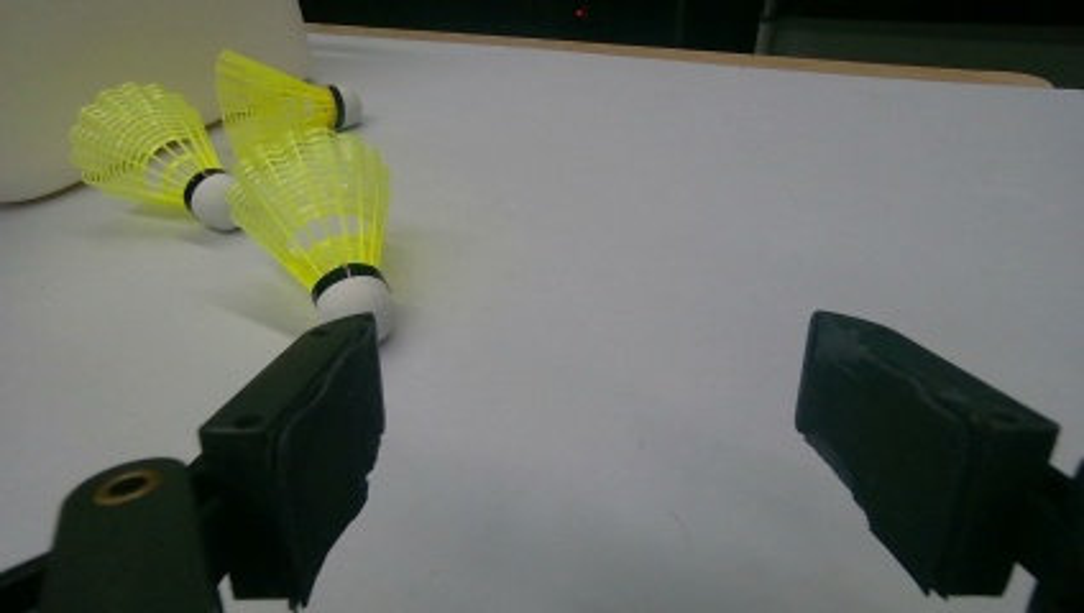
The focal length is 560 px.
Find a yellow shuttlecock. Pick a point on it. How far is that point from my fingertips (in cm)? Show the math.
Where the fingertips would meet: at (585, 338), depth ≈ 11.2 cm
Yellow shuttlecock: at (144, 157), depth ≈ 26.5 cm
Ahead = object depth − fingertip depth = 26.5 − 11.2 = 15.3 cm
Right of the fingertips ≈ -20.0 cm
Down from the fingertips ≈ -7.8 cm
Total distance = √(ahead² + right² + down²) = √(15.3² + (-20.0)² + (-7.8)²) = 26.4 cm
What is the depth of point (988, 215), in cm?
24.4
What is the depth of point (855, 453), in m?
0.083
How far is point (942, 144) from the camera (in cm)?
29.8
